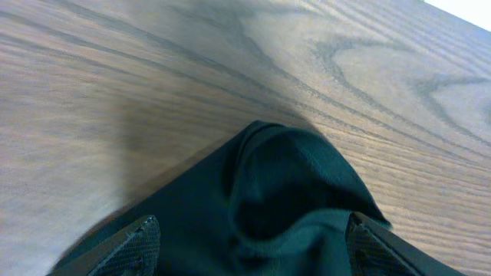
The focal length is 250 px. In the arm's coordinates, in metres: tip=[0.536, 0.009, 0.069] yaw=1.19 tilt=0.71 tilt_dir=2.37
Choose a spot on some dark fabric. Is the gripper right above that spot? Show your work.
Dark fabric: at (251, 213)
Going straight down, the gripper lands at: (211, 209)
Offset right in the image ≈ 0.027 m
Offset up in the image ≈ -0.003 m
Image right, in the arm's axes = (cos(yaw), sin(yaw)) = (cos(1.19), sin(1.19)) = (0.372, 0.928)
Image up, in the arm's axes = (-sin(yaw), cos(yaw)) = (-0.928, 0.372)
Move = offset right · image right + offset up · image up = 0.027 · (0.372, 0.928) + (-0.003) · (-0.928, 0.372) = (0.013, 0.024) m
New position = tip + move = (0.536, 0.009) + (0.013, 0.024) = (0.549, 0.033) m
Distance to move = √(0.013² + 0.024²) = 0.027 m
Lined up (within 0.02 m)? 0.027 ≥ 0.02, so no
